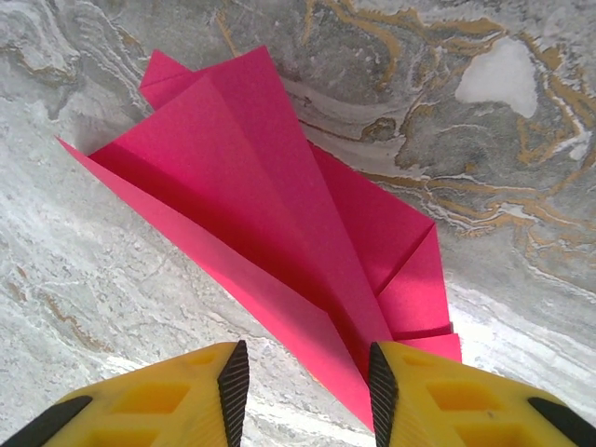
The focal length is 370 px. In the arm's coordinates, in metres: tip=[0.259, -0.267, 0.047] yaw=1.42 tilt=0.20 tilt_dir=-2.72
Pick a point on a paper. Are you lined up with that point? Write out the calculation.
Paper: pixel (331, 261)
Spot straight below the gripper: (315, 313)
Error right in the picture ≈ 0.004 m
Error up in the picture ≈ 0.018 m
Picture right, in the arm's axes = (cos(yaw), sin(yaw)) = (cos(1.42), sin(1.42)) = (0.150, 0.989)
Picture up, in the arm's axes = (-sin(yaw), cos(yaw)) = (-0.989, 0.150)
Move = error right * picture right + error up * picture up = 0.004 * (0.150, 0.989) + 0.018 * (-0.989, 0.150) = (-0.017, 0.007) m
New position = tip + move = (0.259, -0.267) + (-0.017, 0.007) = (0.242, -0.260) m
Length of the move = sqrt((-0.017)^2 + 0.007^2) = 0.018 m
Lined up (within 0.02 m)? 0.018 < 0.02, so yes
